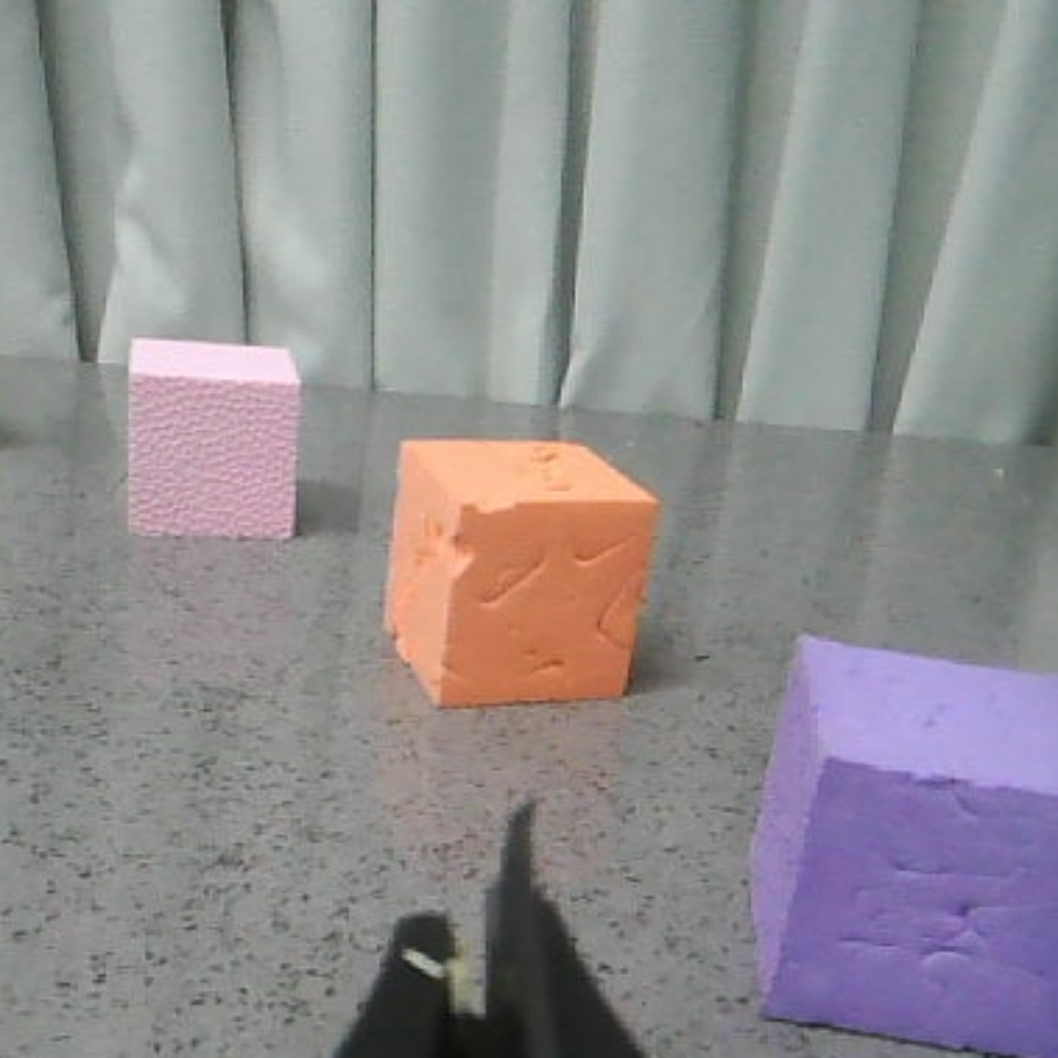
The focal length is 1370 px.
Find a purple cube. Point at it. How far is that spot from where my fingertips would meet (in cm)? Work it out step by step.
Where the fingertips would meet: at (490, 1014), depth ≈ 11.7 cm
Purple cube: at (950, 808), depth ≈ 25.2 cm
Ahead = object depth − fingertip depth = 25.2 − 11.7 = 13.5 cm
Right of the fingertips ≈ 8.7 cm
Down from the fingertips ≈ -0.1 cm
Distance = √(ahead² + right² + down²) = √(13.5² + 8.7² + (-0.1)²) = 16.1 cm
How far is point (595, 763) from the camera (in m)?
0.369
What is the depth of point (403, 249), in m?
0.729
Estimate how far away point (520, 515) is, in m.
0.375
